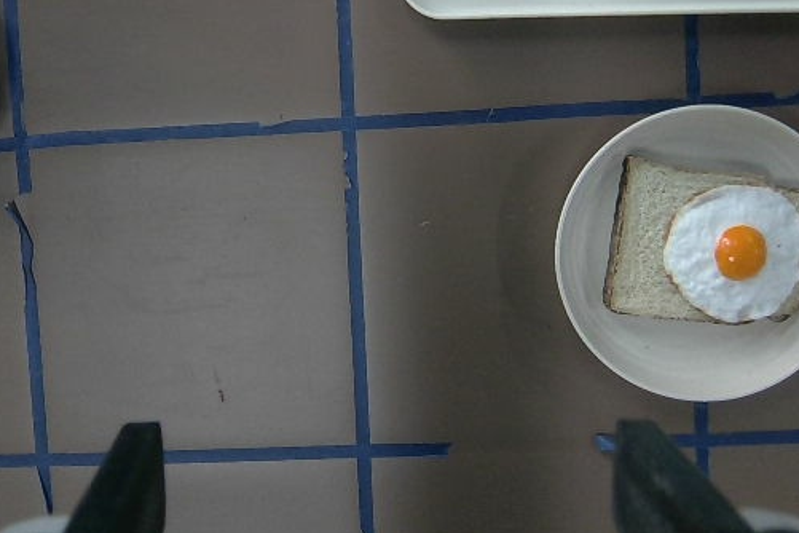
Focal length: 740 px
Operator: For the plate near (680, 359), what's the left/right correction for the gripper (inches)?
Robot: 9.2 inches right or so.
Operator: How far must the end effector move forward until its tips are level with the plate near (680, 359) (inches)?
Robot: Around 13.5 inches to go.
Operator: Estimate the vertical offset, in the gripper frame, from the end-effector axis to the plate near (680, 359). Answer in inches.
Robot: It's 4.3 inches down in the gripper's frame.
